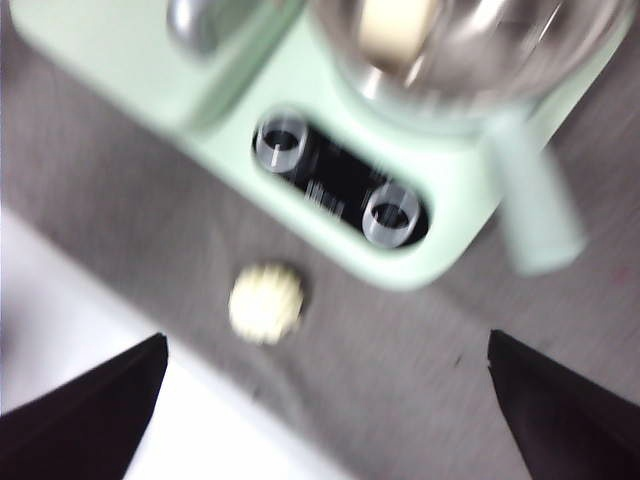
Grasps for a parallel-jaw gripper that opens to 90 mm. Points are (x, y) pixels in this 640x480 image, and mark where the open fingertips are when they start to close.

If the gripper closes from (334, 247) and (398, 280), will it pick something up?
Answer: No

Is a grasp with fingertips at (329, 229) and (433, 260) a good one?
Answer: No

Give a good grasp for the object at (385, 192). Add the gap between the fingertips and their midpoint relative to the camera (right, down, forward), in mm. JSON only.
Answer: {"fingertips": [[352, 201], [430, 231]], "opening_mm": 53, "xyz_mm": [40, -14, 286]}

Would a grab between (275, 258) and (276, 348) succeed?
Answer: Yes

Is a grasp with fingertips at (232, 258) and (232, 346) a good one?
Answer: No

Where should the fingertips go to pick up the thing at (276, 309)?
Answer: [[217, 313], [321, 294]]

